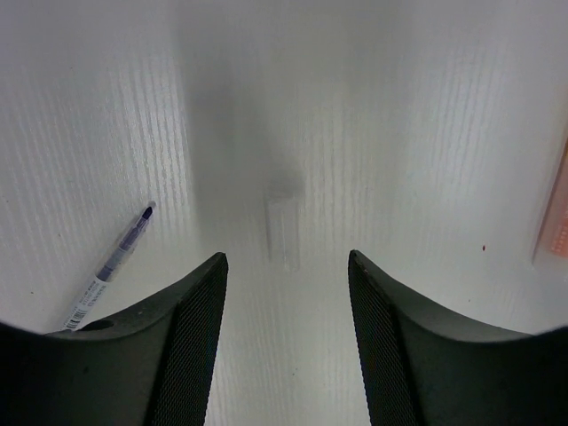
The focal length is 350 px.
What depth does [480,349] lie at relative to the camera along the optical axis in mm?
44

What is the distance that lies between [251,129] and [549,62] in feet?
0.503

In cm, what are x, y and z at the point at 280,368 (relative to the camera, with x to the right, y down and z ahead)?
(-0.6, 10.3, 23.1)

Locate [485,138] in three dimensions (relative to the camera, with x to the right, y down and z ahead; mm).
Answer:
(105, -41, 184)

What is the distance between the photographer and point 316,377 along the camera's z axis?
24.0 centimetres

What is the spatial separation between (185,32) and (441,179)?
0.482 feet

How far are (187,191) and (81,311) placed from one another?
0.094 m

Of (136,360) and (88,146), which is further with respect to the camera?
(88,146)

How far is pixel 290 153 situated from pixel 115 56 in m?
0.086

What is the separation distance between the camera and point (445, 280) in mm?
221

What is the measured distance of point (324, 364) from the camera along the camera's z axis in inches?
9.29

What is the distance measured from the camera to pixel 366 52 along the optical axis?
15.8 cm

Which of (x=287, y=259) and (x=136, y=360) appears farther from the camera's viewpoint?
(x=287, y=259)

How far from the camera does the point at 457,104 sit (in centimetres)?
17.5

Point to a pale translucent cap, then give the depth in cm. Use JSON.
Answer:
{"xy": [284, 233], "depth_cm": 19.0}

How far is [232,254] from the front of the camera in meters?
0.190

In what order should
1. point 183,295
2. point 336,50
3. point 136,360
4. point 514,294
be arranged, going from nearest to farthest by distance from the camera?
point 136,360 → point 183,295 → point 336,50 → point 514,294

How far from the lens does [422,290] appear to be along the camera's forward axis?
0.221 meters
